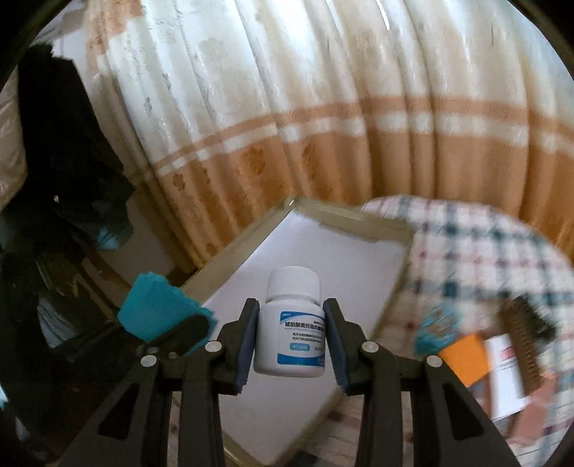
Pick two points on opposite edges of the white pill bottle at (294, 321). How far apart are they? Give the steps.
Real size ≈ 3.3 cm
Opposite edges: (258, 319), (325, 323)
Size in the image = √((325 - 258)² + (323 - 319)²) = 67 px
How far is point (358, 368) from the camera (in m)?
0.070
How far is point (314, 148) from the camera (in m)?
0.456
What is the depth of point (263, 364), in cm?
9.0
